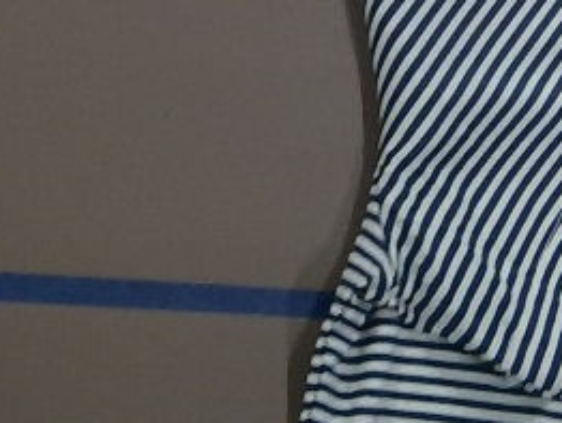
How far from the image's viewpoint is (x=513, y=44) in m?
0.387

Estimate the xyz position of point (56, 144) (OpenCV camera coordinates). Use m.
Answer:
(-0.077, -0.023, 0.337)

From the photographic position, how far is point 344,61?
1.225 ft

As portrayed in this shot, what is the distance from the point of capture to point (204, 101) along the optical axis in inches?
13.97

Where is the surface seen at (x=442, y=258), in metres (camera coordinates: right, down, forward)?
(0.056, 0.017, 0.354)

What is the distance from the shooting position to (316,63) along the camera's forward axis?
14.57 inches

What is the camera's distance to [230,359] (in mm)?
334

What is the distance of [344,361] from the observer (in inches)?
13.45

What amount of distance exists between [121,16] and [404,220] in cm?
12.4

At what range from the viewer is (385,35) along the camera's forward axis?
37.4 cm

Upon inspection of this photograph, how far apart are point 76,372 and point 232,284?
6.0 centimetres

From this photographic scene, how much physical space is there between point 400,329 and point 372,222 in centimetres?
3.9

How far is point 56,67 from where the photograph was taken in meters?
0.344

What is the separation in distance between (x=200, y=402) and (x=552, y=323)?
0.127 meters

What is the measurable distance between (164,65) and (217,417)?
0.125m

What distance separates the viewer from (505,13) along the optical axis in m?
0.391

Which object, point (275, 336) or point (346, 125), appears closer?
point (275, 336)

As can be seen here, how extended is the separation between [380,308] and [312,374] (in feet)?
0.111

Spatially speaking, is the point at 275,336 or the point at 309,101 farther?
the point at 309,101

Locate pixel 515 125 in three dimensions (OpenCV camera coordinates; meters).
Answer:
(0.086, -0.032, 0.376)
